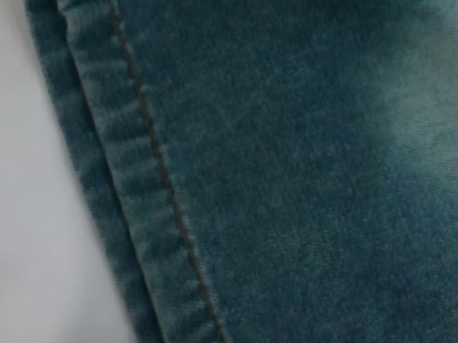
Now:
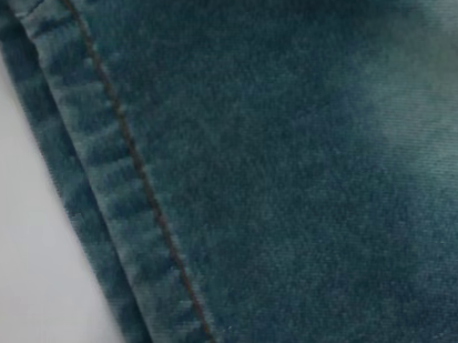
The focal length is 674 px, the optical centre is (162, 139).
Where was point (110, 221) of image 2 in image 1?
[123, 197]
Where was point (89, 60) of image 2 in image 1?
[115, 38]
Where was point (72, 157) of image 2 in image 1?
[91, 132]
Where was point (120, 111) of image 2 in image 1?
[141, 91]
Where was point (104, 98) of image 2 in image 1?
[127, 76]
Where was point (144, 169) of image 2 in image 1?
[161, 149]
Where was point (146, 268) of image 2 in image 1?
[156, 245]
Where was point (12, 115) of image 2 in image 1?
[34, 87]
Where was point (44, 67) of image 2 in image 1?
[71, 41]
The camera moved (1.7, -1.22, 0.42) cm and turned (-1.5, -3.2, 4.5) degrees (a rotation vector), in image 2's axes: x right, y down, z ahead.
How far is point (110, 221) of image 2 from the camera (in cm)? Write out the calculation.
Same point in image 1: (123, 197)
Lens distortion: small
With the camera's turn undone = (123, 197) rotated by (1.5, 3.2, -4.5) degrees = (165, 181)
Parallax in x = 165 - 110 = 55 px
Pixels from centre = 165 - 162 = 3 px
Depth = (focal length · move right - pixels from centre · move ahead) / parallax = (674 · 1.7 - 3 · 0.42) / 55 = (1145.8 - 1.26) / 55 = 1144.54 / 55 = 20.8 cm
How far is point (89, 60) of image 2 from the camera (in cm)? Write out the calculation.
Same point in image 1: (115, 38)
Lens distortion: small
With the camera's turn undone = (115, 38) rotated by (1.5, 3.2, -4.5) degrees = (144, 23)
Parallax in x = 144 - 89 = 55 px
Pixels from centre = 144 - 162 = -18 px
Depth = (focal length · move right - pixels from centre · move ahead) / parallax = (674 · 1.7 - (-18) · 0.42) / 55 = (1145.8 - (-7.56)) / 55 = 1153.36 / 55 = 21.0 cm
